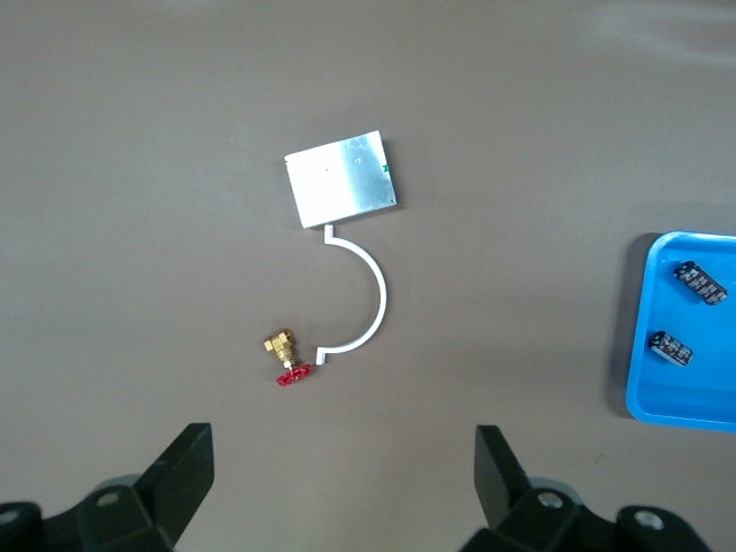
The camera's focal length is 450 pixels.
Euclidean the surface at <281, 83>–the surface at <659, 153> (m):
0.52
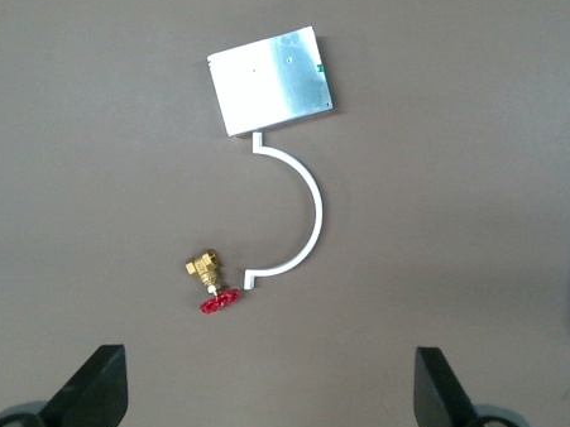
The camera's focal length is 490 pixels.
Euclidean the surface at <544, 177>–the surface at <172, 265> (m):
0.49
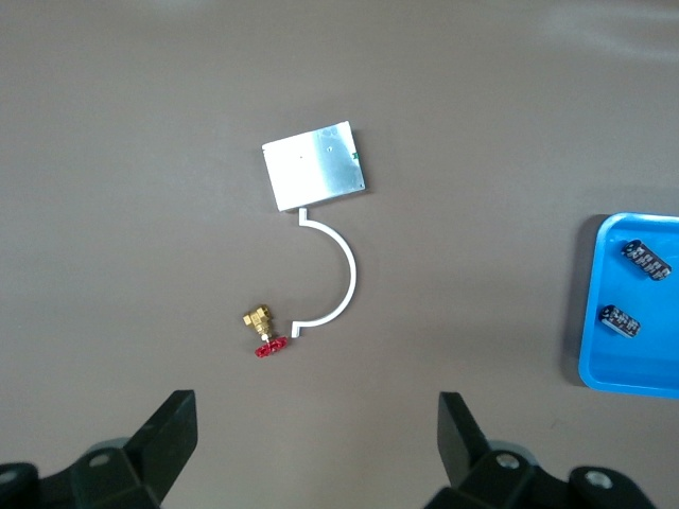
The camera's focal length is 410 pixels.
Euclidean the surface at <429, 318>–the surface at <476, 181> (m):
0.22
